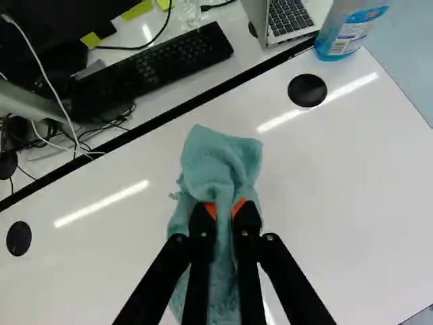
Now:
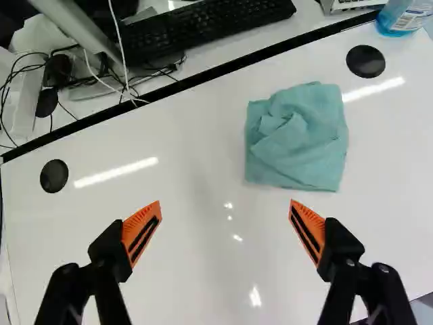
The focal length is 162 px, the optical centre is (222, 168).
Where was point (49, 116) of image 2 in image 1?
[9, 179]
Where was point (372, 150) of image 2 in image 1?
[322, 181]
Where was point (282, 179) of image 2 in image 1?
hidden
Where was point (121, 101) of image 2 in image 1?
[75, 156]
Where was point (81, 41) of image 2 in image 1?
[19, 114]
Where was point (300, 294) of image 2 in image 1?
out of view
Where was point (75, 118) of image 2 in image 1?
[33, 178]
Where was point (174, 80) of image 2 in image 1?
[125, 130]
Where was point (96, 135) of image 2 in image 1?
[53, 194]
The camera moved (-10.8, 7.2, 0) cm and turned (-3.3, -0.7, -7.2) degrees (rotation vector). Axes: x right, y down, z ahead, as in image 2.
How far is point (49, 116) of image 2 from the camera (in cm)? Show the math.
Same point in image 1: (9, 179)
Lens distortion: too large to triangulate
Depth ≈ 43.7 cm
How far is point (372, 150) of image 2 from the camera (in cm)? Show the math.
Same point in image 1: (322, 181)
Lens distortion: small
Corrected for the turn = (322, 181) rotated by (3.3, 0.7, 7.2) degrees = (322, 184)
Parallax in x = 322 - 372 = -50 px
Pixels from centre = 322 - 222 = 100 px
Depth = (focal length * move right - pixels from centre * move ahead) / parallax = (162 * (-10.8) - 100 * 0) / (-50) = (-1749.6 - 0) / (-50) = -1749.6 / (-50) = 35.0 cm
